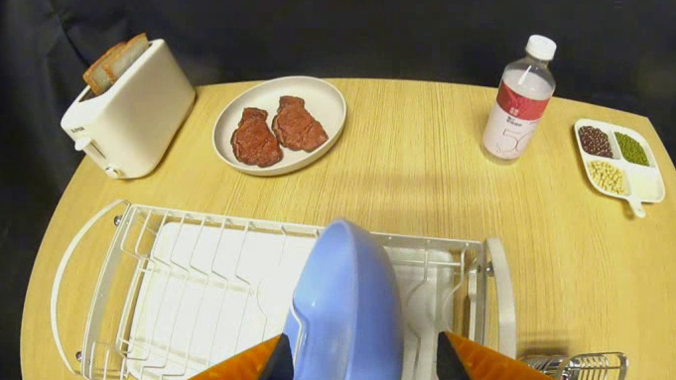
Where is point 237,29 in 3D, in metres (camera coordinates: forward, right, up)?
(0.509, -0.188, 0.339)

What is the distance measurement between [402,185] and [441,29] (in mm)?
302

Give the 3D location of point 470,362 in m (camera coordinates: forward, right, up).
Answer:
(0.102, 0.050, -0.077)

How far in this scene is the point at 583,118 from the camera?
39.7cm

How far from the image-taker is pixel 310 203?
0.37m

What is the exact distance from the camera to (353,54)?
0.52 metres

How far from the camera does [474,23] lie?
40.3cm

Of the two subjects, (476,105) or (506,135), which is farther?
(476,105)

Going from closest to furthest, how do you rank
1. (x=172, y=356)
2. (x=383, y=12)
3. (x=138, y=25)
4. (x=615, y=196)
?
(x=172, y=356)
(x=615, y=196)
(x=383, y=12)
(x=138, y=25)

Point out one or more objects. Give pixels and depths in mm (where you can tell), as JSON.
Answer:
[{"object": "light blue plate", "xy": [343, 354]}, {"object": "small wire basket", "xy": [592, 369]}, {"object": "plastic bottle", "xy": [518, 100], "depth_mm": 283}, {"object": "white toaster", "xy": [130, 106], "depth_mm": 353}, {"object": "white wire dish rack", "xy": [115, 284]}, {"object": "beige plate", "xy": [233, 144], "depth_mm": 425}]

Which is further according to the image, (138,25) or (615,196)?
(138,25)

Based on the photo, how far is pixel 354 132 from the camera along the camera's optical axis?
16.89 inches

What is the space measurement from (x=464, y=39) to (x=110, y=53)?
0.53 meters

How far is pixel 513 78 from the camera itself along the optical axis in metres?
0.28

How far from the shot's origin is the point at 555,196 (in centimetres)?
33.1

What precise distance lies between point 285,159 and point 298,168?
0.099 ft

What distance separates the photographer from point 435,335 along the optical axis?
0.852 feet

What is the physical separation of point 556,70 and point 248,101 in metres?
0.51
